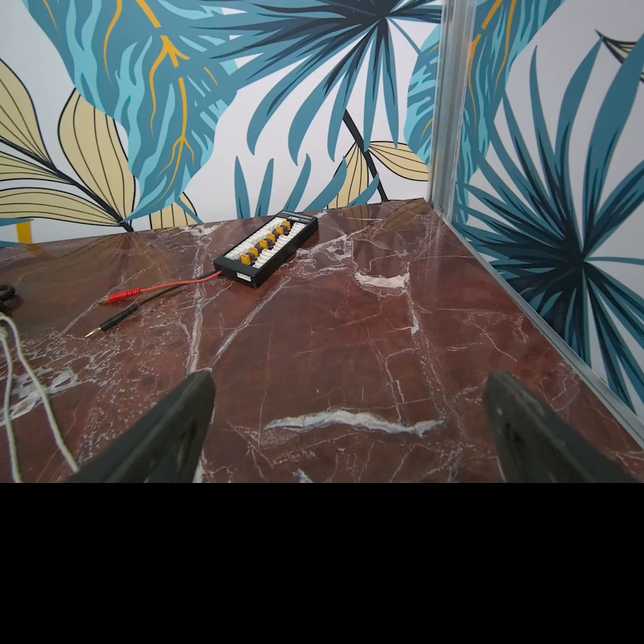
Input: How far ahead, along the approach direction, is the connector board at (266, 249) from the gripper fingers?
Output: roughly 0.264 meters
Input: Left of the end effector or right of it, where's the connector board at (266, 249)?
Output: left
